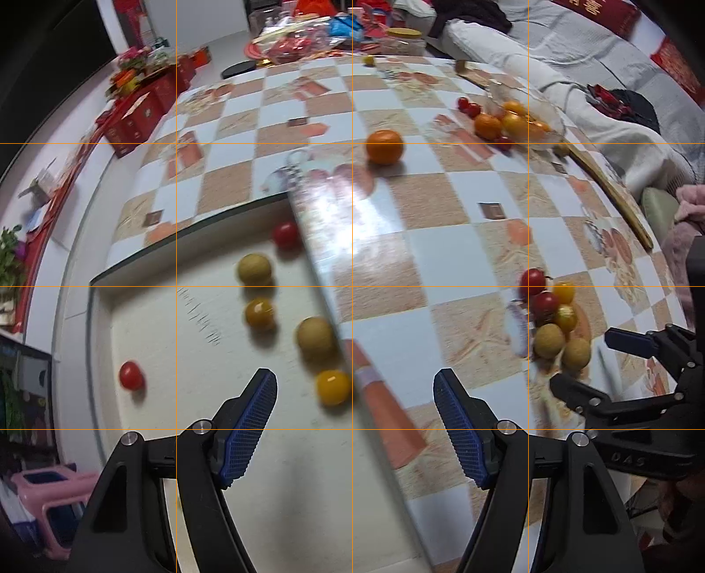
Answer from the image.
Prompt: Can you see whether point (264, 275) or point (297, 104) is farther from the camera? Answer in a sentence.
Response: Of the pair point (264, 275) and point (297, 104), the one farther out is point (297, 104).

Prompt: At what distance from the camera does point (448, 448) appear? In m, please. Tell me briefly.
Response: The depth at point (448, 448) is 0.157 metres.

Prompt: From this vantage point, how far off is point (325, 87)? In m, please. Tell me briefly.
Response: Measured from the camera, point (325, 87) is 0.315 metres away.

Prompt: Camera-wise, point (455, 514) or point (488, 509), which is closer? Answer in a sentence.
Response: When point (455, 514) and point (488, 509) are compared by distance to the camera, the closer is point (488, 509).

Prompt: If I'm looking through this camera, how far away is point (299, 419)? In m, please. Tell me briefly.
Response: The distance from the camera to point (299, 419) is 0.161 metres.

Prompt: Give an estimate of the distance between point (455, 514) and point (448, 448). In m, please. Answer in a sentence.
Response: The direct distance between point (455, 514) and point (448, 448) works out to 0.054 metres.

